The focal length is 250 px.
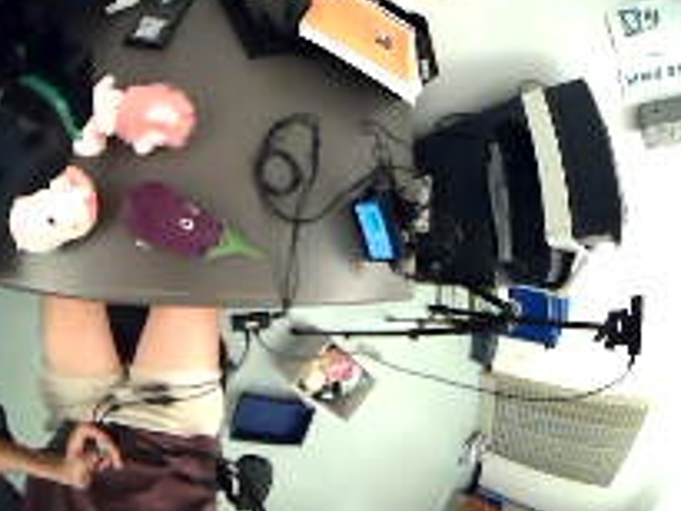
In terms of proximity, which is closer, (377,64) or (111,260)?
(111,260)

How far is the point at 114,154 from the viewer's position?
0.833 feet

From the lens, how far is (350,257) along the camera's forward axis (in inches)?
18.60

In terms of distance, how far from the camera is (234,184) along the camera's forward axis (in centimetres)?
35.6

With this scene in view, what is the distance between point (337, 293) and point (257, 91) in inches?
15.44

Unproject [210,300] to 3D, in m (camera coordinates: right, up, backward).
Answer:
(-0.191, -0.070, -0.345)

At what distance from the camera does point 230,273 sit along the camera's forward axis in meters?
0.358

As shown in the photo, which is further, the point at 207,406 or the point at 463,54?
the point at 463,54

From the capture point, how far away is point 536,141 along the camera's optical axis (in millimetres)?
583

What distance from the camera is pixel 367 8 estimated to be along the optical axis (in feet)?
1.253

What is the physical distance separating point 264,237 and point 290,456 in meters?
1.483

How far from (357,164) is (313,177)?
0.365ft

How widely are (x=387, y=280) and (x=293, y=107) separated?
1.273 ft

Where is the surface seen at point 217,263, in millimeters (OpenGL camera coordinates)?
(-181, -15, -346)

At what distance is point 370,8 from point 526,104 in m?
0.581

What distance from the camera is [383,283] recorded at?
0.519 metres

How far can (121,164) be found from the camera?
10.30 inches

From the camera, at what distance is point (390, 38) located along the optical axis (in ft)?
1.360

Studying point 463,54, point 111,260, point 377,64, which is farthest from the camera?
point 463,54

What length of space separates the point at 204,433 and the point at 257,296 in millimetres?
317

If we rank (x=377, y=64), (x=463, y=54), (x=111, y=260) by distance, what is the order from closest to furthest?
(x=111, y=260) → (x=377, y=64) → (x=463, y=54)

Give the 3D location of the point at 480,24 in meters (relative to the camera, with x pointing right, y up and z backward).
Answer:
(0.379, 0.593, -0.431)

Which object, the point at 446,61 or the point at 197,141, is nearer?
the point at 197,141
